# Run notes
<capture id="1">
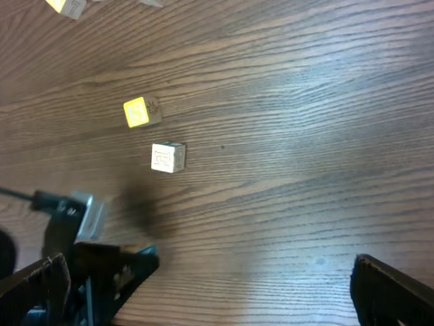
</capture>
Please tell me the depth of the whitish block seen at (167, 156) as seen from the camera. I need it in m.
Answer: The estimated depth of the whitish block seen at (167, 156) from the camera is 0.333 m.
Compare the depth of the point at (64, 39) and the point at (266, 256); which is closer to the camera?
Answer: Checking the point at (64, 39) against the point at (266, 256), the one with less depth is the point at (266, 256).
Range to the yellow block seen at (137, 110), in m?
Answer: Looking through the camera, the yellow block seen at (137, 110) is about 0.338 m away.
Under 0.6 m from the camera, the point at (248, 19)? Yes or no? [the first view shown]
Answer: yes
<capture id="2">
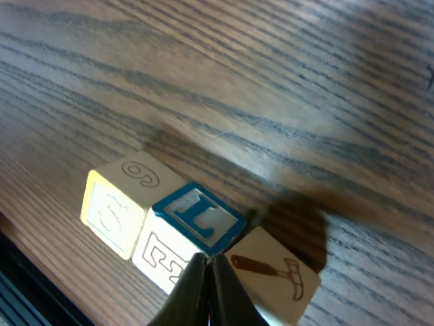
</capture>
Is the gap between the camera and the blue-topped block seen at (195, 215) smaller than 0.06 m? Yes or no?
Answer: no
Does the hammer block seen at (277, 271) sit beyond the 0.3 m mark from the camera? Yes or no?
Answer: no
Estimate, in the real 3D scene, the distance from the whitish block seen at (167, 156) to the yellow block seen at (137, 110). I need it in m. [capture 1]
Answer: In the real scene, the whitish block seen at (167, 156) and the yellow block seen at (137, 110) are separated by 0.065 m, point to point.
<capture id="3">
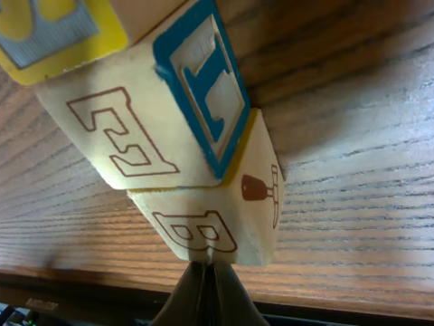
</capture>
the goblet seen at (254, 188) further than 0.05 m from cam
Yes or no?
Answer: yes
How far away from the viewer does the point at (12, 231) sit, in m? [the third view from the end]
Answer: The scene depth at the point at (12, 231) is 0.505 m.
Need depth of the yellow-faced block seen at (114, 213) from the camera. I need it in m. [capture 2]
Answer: The camera sees the yellow-faced block seen at (114, 213) at a depth of 0.113 m.
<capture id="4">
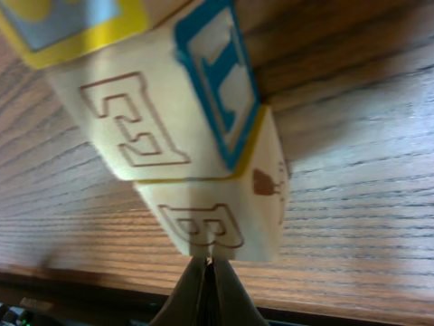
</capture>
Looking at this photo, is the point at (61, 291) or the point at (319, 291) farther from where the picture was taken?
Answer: Between the point at (61, 291) and the point at (319, 291), the one lying at greater depth is the point at (61, 291).
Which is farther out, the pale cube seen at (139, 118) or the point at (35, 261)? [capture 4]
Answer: Of the pale cube seen at (139, 118) and the point at (35, 261), the one farther from the camera is the point at (35, 261).
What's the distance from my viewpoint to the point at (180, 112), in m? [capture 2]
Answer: The point at (180, 112) has a depth from the camera of 0.122 m.
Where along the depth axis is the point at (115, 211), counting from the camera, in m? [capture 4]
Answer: The distance between the camera and the point at (115, 211) comes out to 0.144 m.
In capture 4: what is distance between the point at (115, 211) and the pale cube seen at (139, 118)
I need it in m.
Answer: The Euclidean distance from the point at (115, 211) to the pale cube seen at (139, 118) measures 0.101 m.
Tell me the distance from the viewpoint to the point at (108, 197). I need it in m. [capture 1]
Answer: From the lens, the point at (108, 197) is about 0.412 m away.
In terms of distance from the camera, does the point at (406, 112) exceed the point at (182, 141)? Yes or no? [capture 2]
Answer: no
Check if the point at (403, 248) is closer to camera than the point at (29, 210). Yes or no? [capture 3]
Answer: yes
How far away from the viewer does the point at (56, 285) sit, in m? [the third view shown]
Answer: The range from the camera to the point at (56, 285) is 0.259 m.
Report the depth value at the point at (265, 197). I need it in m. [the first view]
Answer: Judging by eye, the point at (265, 197) is 0.330 m from the camera.
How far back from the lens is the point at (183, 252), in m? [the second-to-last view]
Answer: From where the picture was taken, the point at (183, 252) is about 0.084 m away.
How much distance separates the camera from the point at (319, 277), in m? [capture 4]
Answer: The point at (319, 277) has a depth from the camera of 0.128 m.
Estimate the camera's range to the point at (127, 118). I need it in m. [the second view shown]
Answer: From where the picture was taken, the point at (127, 118) is about 0.137 m away.
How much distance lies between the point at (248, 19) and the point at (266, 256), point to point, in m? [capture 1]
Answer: The direct distance between the point at (248, 19) and the point at (266, 256) works out to 0.262 m.
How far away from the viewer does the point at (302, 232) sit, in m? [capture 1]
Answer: In camera coordinates, the point at (302, 232) has a depth of 0.321 m.
